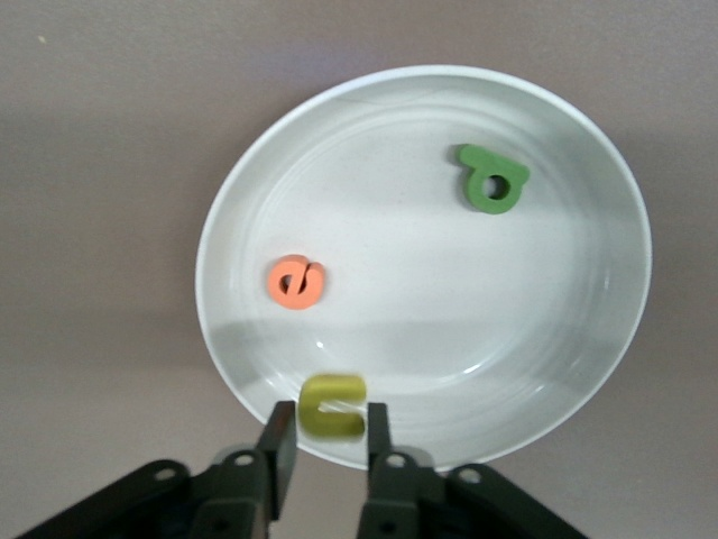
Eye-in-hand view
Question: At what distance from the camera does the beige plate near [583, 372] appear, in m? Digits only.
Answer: 0.214

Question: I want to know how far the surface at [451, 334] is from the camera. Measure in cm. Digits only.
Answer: 22.4

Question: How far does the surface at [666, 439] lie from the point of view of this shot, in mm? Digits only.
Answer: 261

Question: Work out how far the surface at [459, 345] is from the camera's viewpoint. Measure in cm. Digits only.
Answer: 22.6

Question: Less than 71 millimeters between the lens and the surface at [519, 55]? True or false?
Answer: False

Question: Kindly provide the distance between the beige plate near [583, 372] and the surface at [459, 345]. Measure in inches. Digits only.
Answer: 2.4

